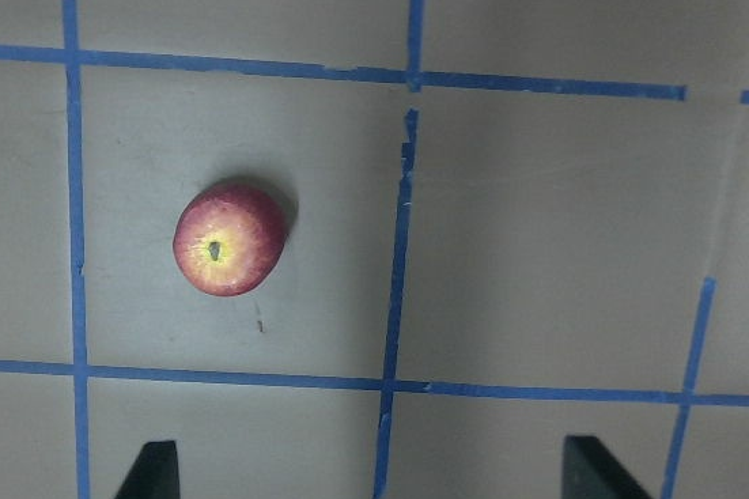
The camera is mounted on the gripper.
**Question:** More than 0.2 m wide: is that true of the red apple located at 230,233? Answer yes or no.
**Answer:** no

